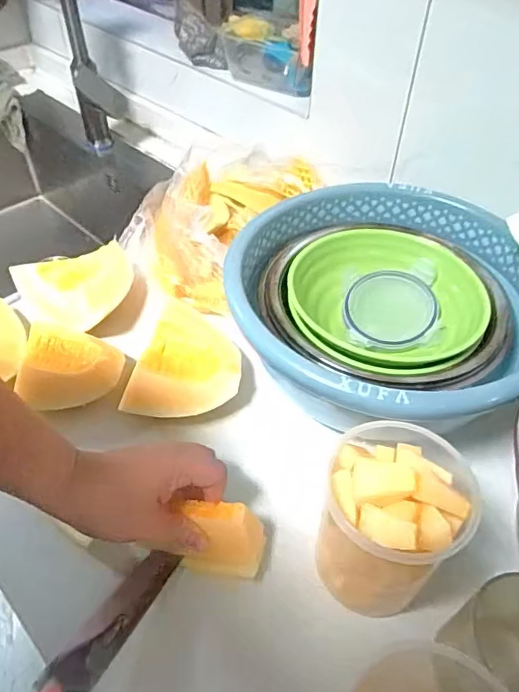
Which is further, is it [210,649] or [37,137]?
[37,137]

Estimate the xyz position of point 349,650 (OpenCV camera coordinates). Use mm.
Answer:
(68, 233, 396)

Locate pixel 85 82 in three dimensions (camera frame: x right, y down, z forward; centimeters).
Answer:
(-27.3, -41.3, 81.3)

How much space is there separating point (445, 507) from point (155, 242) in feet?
1.562

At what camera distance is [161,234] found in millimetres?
661

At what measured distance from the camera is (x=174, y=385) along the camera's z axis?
1.649 ft

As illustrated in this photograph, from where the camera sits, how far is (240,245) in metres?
0.505

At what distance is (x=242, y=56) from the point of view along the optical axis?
76.7cm

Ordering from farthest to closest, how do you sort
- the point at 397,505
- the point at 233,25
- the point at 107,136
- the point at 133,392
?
the point at 107,136 > the point at 233,25 > the point at 133,392 > the point at 397,505

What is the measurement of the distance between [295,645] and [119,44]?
38.02 inches

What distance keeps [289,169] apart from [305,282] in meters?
0.229

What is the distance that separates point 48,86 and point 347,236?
934 mm

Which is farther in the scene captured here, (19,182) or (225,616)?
(19,182)

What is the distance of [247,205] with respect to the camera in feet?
2.463

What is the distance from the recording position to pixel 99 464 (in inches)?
14.40

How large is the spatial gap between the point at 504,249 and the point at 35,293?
0.525 metres

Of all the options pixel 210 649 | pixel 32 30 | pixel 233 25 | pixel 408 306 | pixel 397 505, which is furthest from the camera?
pixel 32 30

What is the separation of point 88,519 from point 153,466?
0.056 meters

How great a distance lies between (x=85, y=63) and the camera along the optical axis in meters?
0.808

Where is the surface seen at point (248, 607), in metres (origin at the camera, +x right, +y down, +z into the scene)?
(-0.009, 0.214, 0.424)

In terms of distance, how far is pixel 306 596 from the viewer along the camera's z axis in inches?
16.78

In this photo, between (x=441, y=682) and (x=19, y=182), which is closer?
(x=441, y=682)

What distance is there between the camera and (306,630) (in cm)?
41.1
